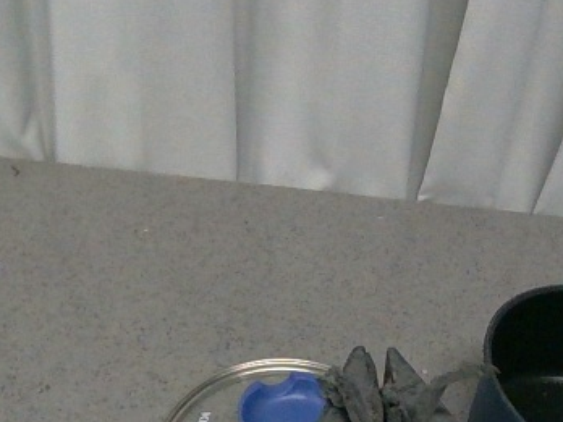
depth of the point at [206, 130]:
68.7 centimetres.
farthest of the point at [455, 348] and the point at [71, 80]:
The point at [71, 80].
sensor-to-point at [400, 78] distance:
62.4 centimetres.
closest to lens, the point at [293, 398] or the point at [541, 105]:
The point at [293, 398].
